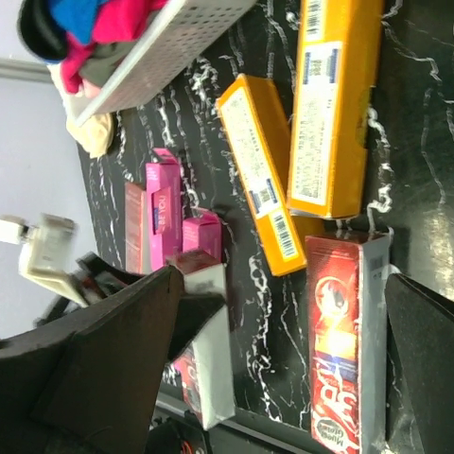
If the robot picked up the red box at (347, 273), it would carry it to the pink box at (164, 183) by moving it to the left in the frame.
With the red box at (347, 273) as reference, camera depth of the pink box at (164, 183): farther.
the on-screen vertical direction for getting the pink box at (164, 183) to the red box at (347, 273) is down
